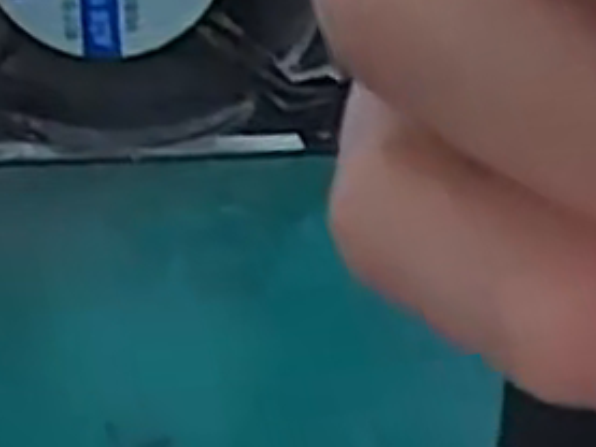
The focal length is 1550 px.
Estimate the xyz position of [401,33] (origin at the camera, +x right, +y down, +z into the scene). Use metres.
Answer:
(0.008, -0.014, 0.120)

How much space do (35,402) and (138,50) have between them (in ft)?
0.348

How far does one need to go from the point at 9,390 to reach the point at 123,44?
4.04 inches

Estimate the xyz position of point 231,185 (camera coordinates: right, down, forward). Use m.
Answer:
(-0.017, -0.009, 0.386)

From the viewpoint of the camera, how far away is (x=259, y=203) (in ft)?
1.247

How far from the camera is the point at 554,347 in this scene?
12.2cm

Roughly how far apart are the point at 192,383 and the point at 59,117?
0.366 feet

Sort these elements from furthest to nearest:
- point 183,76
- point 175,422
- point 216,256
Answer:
point 183,76 > point 216,256 > point 175,422

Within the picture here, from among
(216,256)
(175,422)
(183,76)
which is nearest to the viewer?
(175,422)

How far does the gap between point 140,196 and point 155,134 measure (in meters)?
0.023

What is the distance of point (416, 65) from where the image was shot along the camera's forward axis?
4.73 inches

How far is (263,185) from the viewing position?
1.262 feet

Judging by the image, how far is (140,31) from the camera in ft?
1.242

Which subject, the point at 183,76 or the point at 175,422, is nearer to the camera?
the point at 175,422

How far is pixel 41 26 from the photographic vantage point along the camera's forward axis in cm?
37.7

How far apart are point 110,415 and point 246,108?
113 mm

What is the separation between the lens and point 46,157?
398 mm

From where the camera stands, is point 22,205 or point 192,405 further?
point 22,205

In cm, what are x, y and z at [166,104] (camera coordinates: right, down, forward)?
(-3.5, -3.2, 40.9)

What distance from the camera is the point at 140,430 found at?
1.004 ft

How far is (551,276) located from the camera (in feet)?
0.391

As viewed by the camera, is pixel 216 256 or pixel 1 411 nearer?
pixel 1 411
